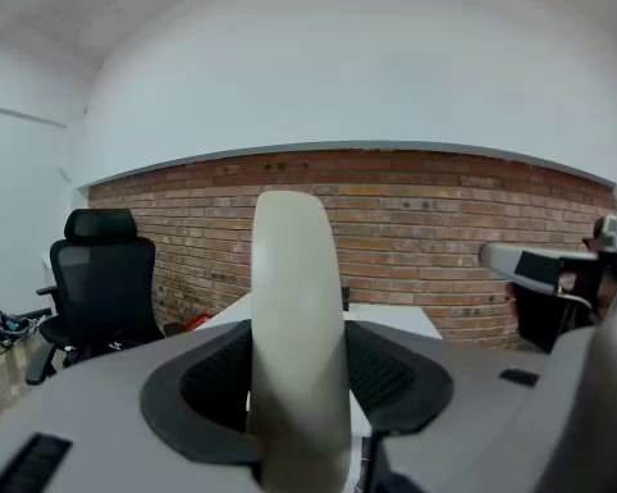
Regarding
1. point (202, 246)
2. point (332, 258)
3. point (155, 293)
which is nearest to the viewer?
point (332, 258)

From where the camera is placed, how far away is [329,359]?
0.09m

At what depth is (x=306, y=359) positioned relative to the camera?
3.26 inches

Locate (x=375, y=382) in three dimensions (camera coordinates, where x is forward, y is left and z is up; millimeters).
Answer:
(69, -27, -55)

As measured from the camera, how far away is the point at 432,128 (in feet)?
1.92

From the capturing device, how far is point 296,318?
0.294 feet

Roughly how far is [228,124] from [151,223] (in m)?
0.93

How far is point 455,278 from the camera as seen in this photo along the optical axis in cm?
76.3

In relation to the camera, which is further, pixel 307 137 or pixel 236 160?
pixel 236 160

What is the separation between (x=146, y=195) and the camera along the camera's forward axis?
44.07 inches

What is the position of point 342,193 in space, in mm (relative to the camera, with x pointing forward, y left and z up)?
(830, -152, 231)

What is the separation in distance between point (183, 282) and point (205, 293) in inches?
7.51

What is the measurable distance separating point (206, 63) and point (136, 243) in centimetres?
110.2

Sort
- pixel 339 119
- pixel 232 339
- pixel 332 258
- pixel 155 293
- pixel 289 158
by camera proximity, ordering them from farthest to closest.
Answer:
pixel 155 293 → pixel 289 158 → pixel 339 119 → pixel 332 258 → pixel 232 339

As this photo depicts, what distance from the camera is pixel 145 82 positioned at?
0.87 m

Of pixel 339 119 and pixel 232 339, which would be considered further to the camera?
pixel 339 119

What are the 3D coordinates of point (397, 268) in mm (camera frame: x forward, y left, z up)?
(816, -390, -100)

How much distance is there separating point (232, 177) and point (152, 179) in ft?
2.38

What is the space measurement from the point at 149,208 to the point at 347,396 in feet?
5.24

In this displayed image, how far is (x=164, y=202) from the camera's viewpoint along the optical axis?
107.9cm

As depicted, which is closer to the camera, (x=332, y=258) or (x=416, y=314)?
(x=332, y=258)

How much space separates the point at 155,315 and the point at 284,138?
157.7cm

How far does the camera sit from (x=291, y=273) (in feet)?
0.32
